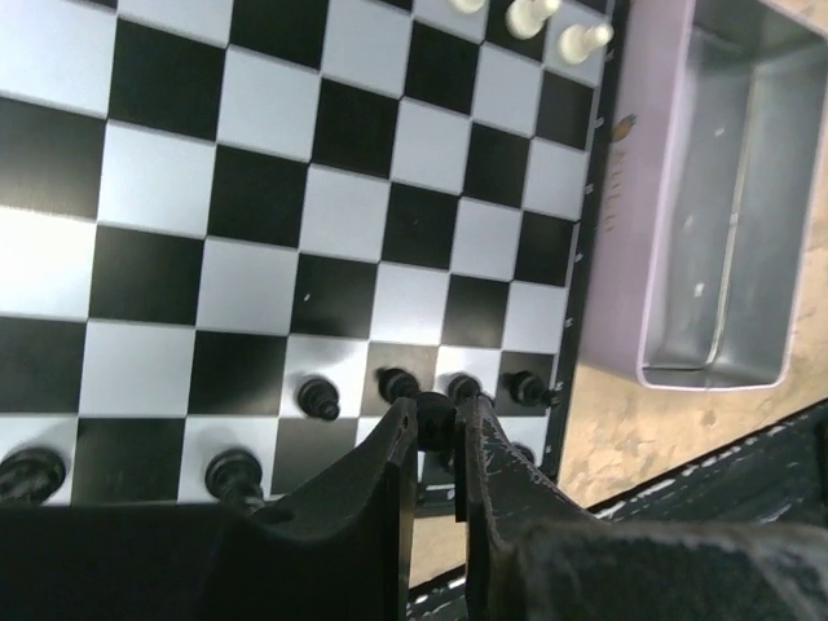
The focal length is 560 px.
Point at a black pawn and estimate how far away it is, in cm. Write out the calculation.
Position in the image: (317, 395)
Endpoints: (296, 398), (338, 398)
Size in pixels = 338 - 296 = 42 px
Actual size ≈ 1.5 cm
Depth = focal length * actual size / size in pixels = 560 * 1.5 / 42 = 20.0 cm
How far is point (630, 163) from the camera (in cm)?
26.1
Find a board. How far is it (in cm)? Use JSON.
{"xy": [256, 193], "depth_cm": 19.6}
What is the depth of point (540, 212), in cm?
25.4
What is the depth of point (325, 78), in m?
0.202
